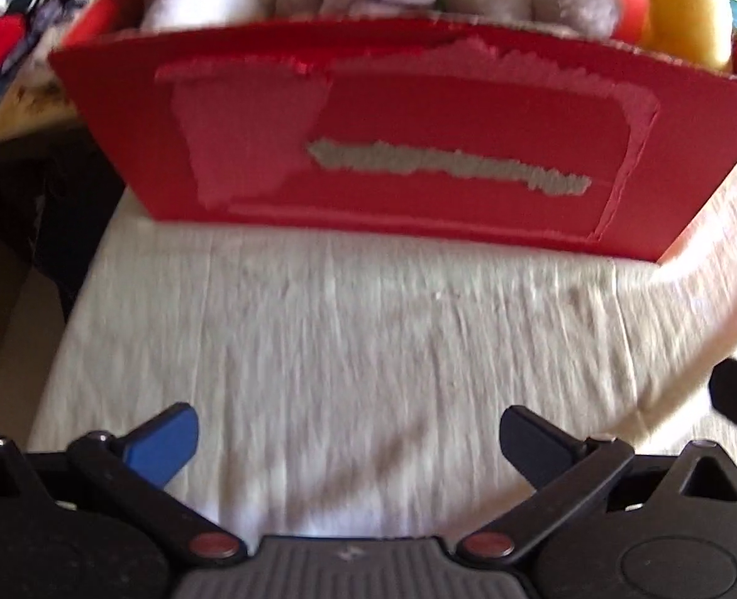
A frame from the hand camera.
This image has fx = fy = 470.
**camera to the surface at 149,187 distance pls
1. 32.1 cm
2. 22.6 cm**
2.

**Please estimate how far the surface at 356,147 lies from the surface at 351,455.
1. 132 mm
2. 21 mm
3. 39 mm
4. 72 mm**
1.

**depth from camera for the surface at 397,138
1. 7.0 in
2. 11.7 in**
1.

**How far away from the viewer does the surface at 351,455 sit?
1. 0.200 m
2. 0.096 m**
1.

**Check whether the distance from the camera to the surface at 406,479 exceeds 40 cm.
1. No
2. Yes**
1.

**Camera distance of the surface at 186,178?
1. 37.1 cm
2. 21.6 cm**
2.

